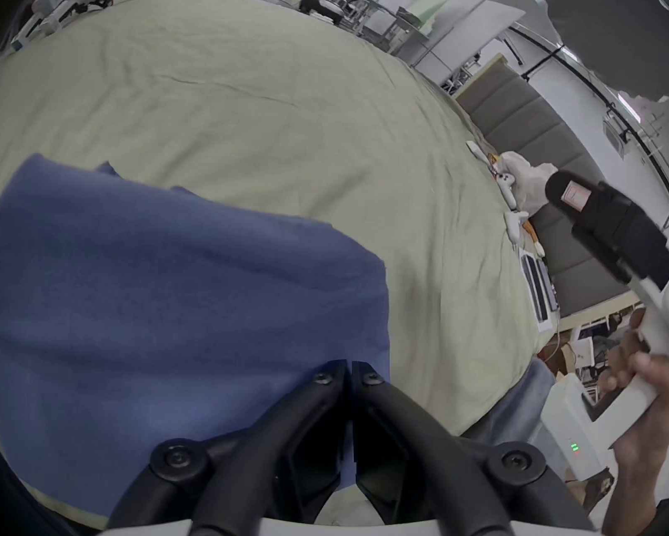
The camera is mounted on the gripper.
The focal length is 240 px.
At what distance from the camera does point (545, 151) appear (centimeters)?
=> ~55cm
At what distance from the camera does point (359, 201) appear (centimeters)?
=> ~22cm
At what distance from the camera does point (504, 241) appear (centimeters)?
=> ~41cm
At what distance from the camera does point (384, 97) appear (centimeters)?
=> ~38cm
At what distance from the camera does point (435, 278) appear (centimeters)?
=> ~23cm
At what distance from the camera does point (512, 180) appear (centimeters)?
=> ~56cm
